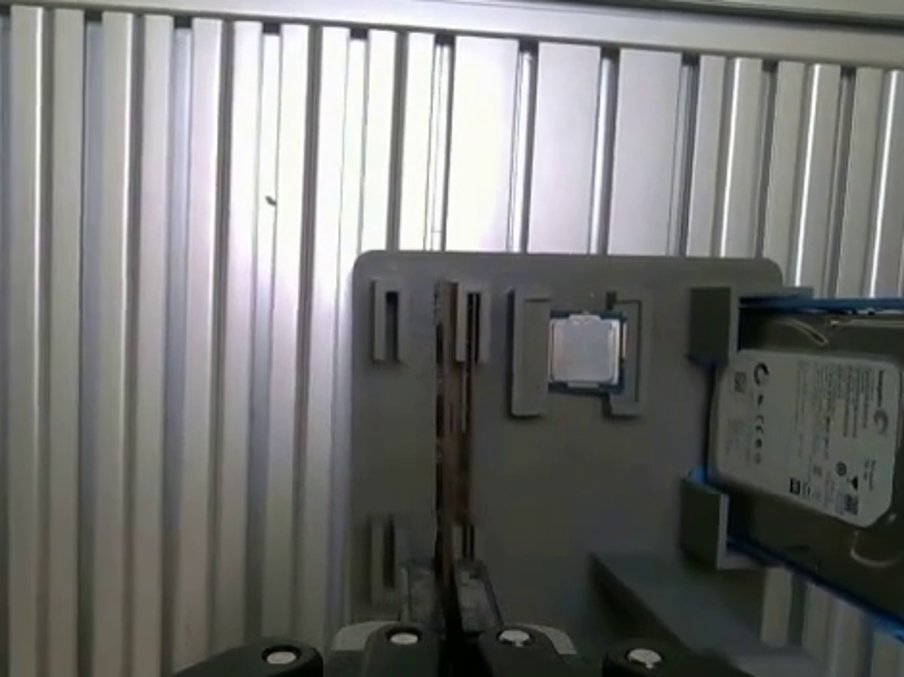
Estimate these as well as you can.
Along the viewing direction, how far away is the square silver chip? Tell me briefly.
Looks like 344 mm.

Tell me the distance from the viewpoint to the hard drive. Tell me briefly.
Around 260 mm.

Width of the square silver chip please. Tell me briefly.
32 mm, roughly.

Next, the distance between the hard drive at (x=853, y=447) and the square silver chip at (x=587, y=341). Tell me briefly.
~116 mm

